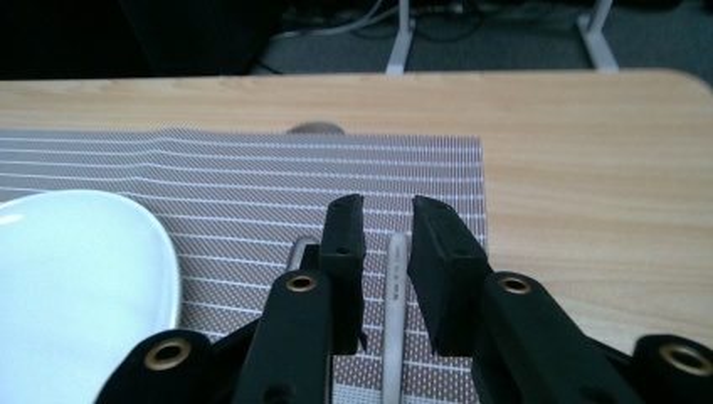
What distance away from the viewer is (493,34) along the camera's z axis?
1.503 metres

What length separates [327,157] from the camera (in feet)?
0.764

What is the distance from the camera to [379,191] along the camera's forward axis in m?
0.209

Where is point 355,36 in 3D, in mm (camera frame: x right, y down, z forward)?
(0, -749, 1649)

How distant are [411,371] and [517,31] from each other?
1687 millimetres

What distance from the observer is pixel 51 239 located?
20.8 cm

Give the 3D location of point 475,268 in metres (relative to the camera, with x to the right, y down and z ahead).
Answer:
(0.024, 0.013, 0.073)

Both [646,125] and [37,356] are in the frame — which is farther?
[646,125]

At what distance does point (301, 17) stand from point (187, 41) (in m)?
0.729

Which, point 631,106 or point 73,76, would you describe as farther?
point 73,76

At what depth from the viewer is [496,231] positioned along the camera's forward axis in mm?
183

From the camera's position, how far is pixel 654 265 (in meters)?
0.162

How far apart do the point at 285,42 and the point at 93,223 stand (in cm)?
167.5

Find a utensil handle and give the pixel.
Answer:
(396, 295)

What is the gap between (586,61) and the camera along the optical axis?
130.8 centimetres

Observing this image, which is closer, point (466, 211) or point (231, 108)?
point (466, 211)

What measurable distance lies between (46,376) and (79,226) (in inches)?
3.23

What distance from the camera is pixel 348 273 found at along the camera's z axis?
7.5cm
